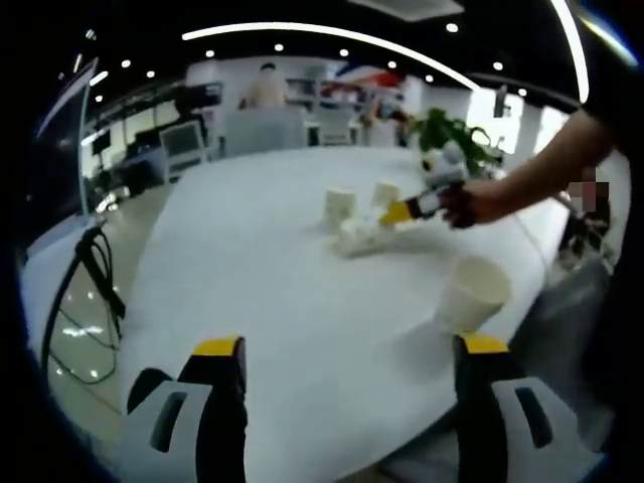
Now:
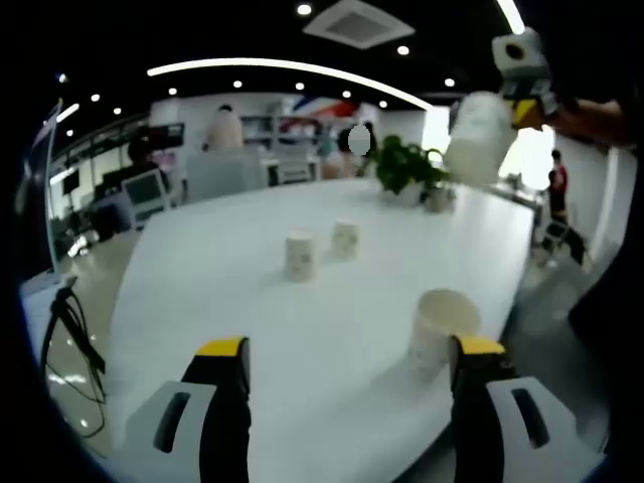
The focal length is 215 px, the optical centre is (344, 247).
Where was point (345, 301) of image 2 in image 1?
[380, 259]
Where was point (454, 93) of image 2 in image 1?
[502, 77]
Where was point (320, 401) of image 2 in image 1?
[343, 355]
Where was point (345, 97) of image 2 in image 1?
[390, 67]
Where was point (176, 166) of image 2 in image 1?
[214, 124]
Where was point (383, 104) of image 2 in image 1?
[429, 78]
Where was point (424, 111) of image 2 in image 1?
[470, 90]
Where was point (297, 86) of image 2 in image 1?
[341, 52]
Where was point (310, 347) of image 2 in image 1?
[341, 300]
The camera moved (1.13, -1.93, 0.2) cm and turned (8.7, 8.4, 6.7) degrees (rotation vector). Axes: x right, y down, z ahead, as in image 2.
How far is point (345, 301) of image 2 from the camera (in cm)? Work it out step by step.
Match in image 1: (380, 259)
Lens distortion: small
Corrected for the turn = (380, 259) rotated by (-8.7, -8.4, -6.7) degrees = (352, 289)
Disparity in y = 289 − 301 = -12 px
Pixels from centre = 289 − 247 = 42 px
Depth = (focal length × move down − pixels from centre × move ahead) ÷ disparity = (215 × (-1.93) − 42 × 0.2) ÷ (-12) = (-414.95 − 8.4) ÷ (-12) = -423.35 ÷ (-12) = 35.3 cm
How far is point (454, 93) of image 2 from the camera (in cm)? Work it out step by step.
Match in image 1: (502, 77)
Lens distortion: too large to triangulate
Estimated depth ≈ 343.8 cm
